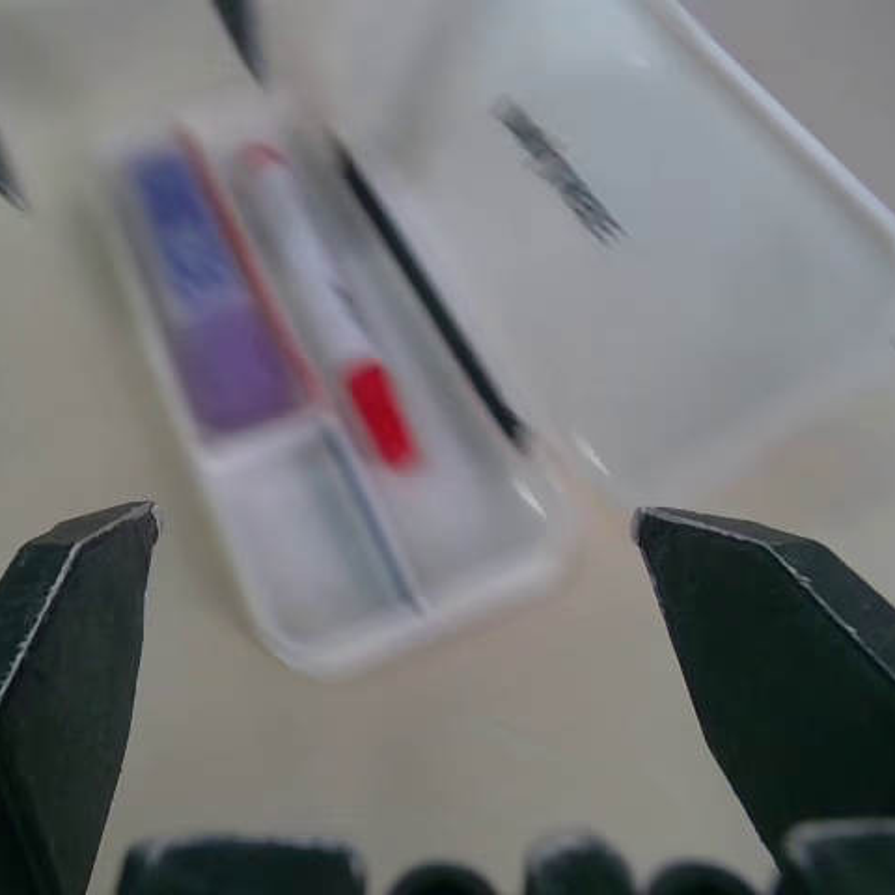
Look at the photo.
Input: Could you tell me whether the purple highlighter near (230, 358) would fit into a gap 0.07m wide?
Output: Yes
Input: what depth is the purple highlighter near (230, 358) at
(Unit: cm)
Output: 21.0cm
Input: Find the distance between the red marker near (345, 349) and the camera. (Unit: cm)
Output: 21.5cm
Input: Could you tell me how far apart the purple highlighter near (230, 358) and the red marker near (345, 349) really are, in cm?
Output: 3.3cm
